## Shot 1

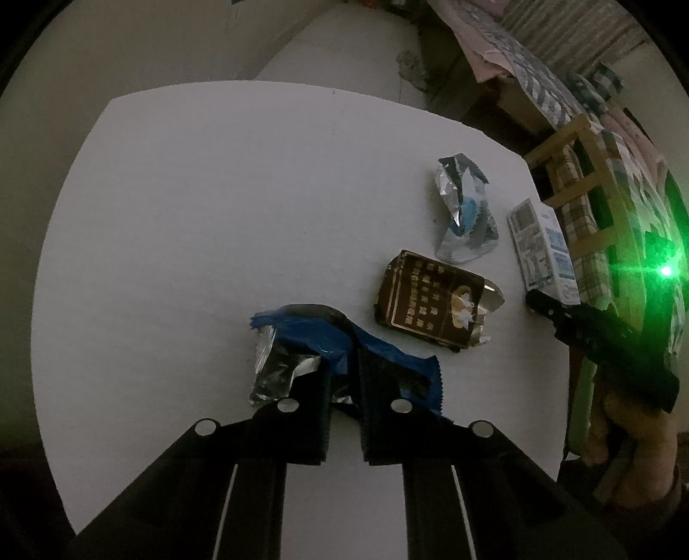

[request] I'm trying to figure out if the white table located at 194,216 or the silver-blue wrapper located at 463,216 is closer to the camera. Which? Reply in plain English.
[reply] It's the white table.
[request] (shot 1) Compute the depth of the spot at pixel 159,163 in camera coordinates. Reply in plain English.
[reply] Somewhere near 0.148 m.
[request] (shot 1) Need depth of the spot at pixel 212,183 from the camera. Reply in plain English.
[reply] It's about 0.157 m away.
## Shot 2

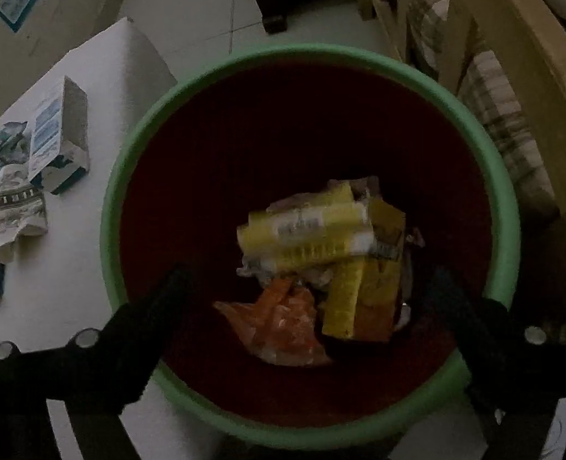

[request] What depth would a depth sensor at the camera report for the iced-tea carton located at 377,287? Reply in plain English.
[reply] 0.292 m.
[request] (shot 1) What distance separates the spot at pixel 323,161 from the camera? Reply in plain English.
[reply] Maybe 0.184 m.
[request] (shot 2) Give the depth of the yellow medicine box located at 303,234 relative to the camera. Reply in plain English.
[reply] The camera is 0.287 m from the yellow medicine box located at 303,234.
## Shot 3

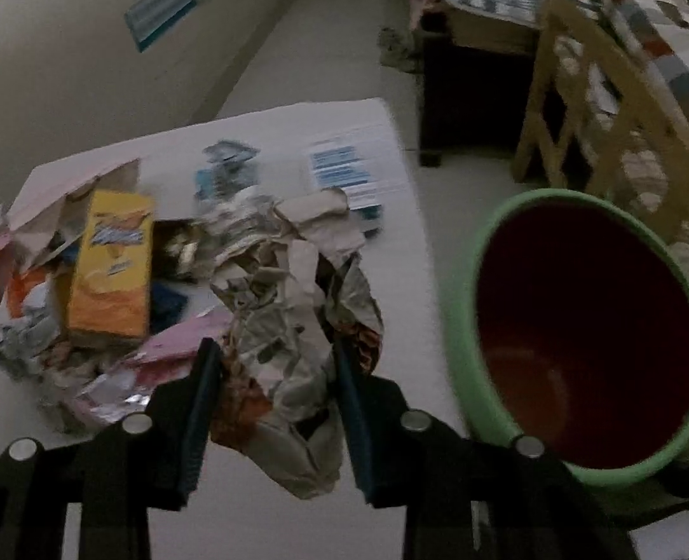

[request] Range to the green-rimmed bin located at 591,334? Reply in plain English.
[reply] Close to 0.386 m.
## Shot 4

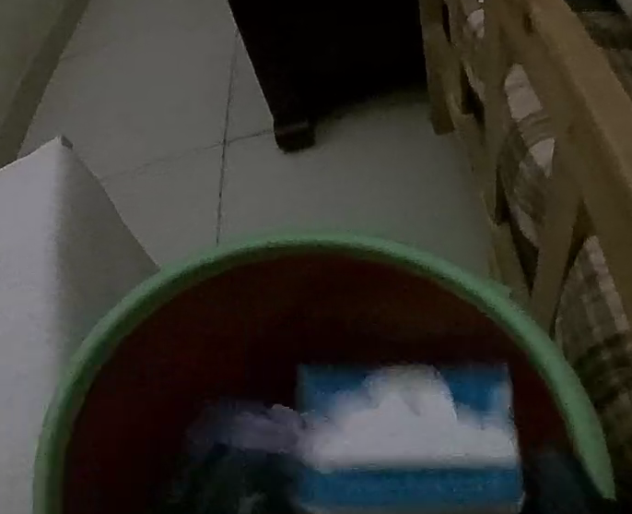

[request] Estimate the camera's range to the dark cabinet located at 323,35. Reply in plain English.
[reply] Estimated at 0.847 m.
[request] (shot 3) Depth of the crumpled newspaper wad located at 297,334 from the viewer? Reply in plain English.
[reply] It's about 0.117 m away.
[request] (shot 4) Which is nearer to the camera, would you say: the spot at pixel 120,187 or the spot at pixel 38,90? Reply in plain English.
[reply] I'd say the spot at pixel 120,187.
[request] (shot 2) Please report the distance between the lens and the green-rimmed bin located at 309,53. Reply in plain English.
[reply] The camera is 0.196 m from the green-rimmed bin located at 309,53.
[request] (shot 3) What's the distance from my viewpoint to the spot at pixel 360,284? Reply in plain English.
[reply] It's roughly 0.137 m from the lens.
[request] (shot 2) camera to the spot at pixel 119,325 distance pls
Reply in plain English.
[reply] 0.080 m.
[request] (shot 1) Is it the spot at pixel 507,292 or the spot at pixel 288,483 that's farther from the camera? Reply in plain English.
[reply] The spot at pixel 507,292, I'd say.
